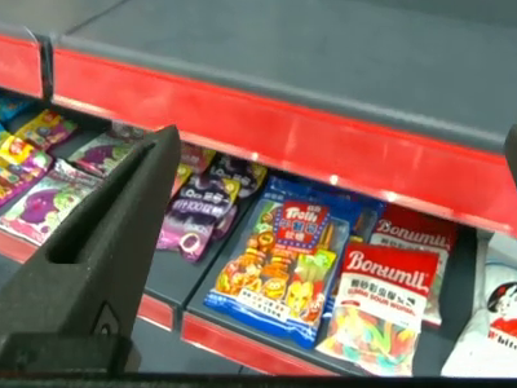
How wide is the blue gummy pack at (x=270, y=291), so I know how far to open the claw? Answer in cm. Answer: about 14.9 cm
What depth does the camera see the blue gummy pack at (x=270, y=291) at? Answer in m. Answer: about 0.576 m
